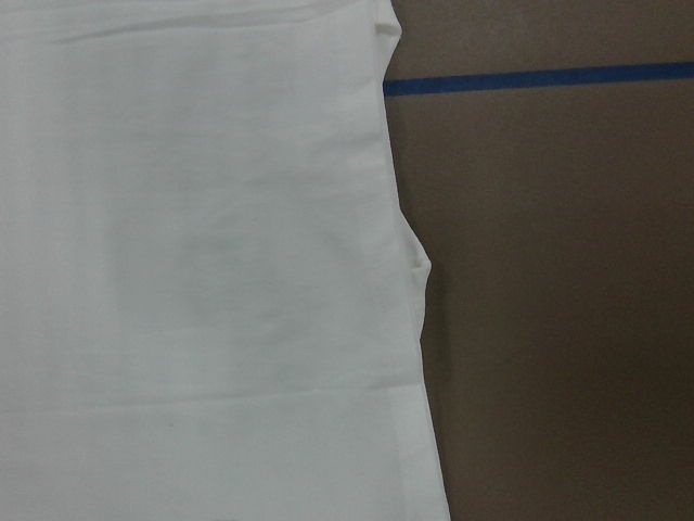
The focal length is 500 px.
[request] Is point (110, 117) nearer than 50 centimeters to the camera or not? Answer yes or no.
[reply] yes
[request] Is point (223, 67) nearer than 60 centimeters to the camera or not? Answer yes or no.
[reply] yes
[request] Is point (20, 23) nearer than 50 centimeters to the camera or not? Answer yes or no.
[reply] yes
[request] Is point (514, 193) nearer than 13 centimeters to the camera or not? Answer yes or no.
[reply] no
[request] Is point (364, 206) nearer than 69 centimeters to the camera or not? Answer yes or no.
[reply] yes
